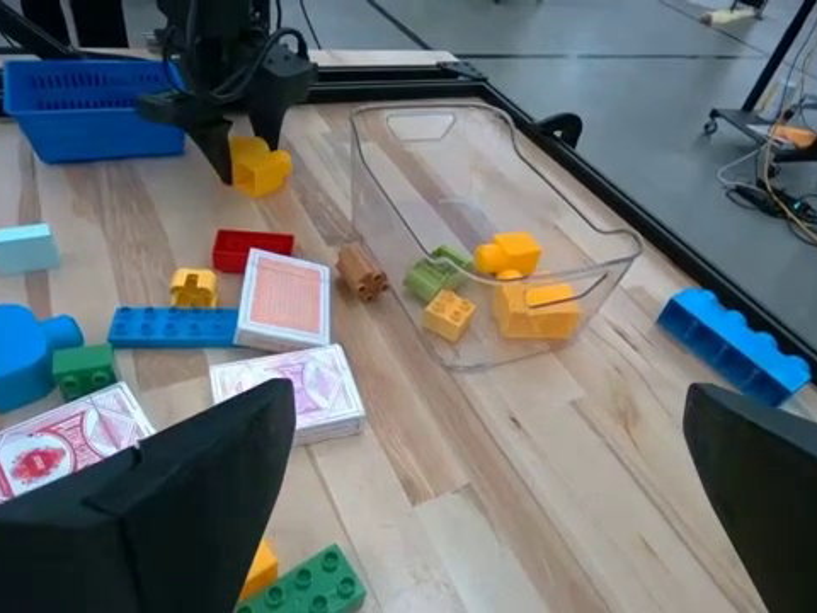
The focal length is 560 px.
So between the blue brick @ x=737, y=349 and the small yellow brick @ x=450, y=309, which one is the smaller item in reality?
small yellow brick
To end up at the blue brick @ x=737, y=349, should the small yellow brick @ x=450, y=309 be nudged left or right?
right
